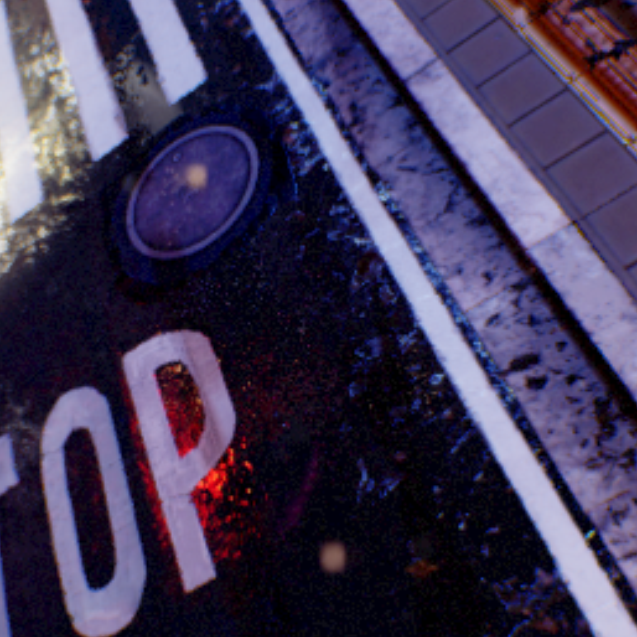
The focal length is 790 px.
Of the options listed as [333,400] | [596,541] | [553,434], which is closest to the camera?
[596,541]

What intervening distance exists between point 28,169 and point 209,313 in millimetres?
2579

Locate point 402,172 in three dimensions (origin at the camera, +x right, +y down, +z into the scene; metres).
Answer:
(0.45, -0.81, 4.48)

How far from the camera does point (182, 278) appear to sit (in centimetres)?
489

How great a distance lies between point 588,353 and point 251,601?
1905mm

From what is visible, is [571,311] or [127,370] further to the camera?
[127,370]

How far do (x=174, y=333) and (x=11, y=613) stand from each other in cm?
184

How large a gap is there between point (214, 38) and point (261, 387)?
2.98 metres

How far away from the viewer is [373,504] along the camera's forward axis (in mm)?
3670

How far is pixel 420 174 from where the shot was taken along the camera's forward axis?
4.42m

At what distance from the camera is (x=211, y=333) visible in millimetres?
4576

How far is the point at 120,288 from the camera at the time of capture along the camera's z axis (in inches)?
201

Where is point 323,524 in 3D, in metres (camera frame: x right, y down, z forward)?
(0.01, 0.98, 3.73)

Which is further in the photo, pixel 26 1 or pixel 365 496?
pixel 26 1

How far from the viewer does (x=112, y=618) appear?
3988 mm

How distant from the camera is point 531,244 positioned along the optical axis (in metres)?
3.69

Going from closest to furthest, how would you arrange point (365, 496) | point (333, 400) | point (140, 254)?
point (365, 496)
point (333, 400)
point (140, 254)

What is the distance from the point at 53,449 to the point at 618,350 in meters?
3.23

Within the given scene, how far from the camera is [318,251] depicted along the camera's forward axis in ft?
14.8

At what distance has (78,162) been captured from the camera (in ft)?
19.6

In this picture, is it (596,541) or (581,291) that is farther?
(581,291)

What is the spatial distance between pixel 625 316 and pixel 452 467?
3.18 ft

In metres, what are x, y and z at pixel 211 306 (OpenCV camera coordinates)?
(-0.65, -0.07, 4.67)
